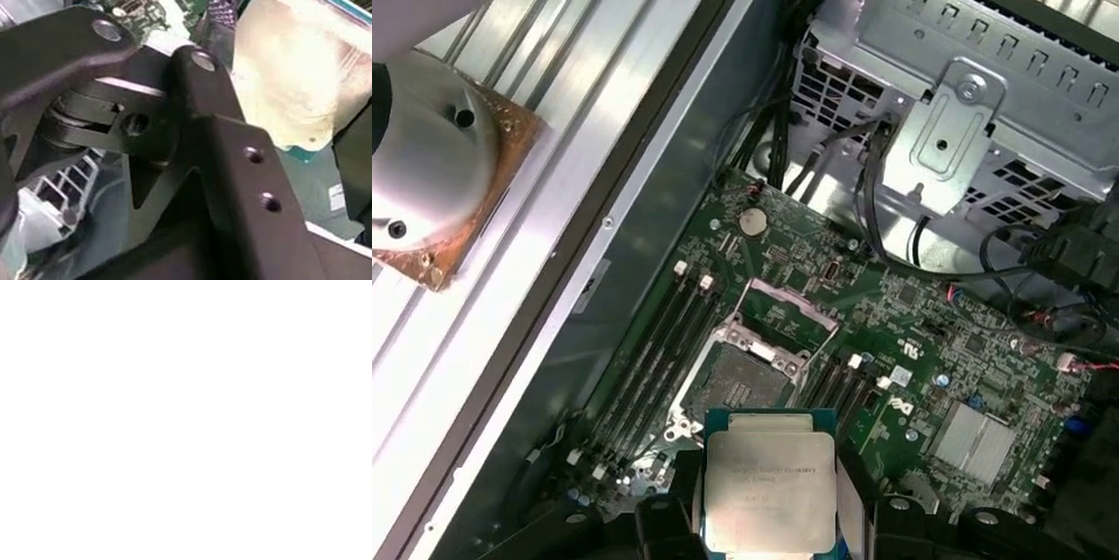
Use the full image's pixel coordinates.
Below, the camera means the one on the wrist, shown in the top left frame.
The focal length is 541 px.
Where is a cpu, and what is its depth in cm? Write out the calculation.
Location: (315, 59)
Opposite edges: (235, 26), (363, 104)
Apparent span = √((363 - 235)² + (104 - 26)²) = 150 px
Real span ≈ 4.2 cm
Depth = focal length × real span / apparent span = 541 × 4.2 / 150 = 15.1 cm
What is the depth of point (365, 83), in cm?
14.5
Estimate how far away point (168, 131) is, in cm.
10.7
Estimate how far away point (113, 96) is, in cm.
10.0
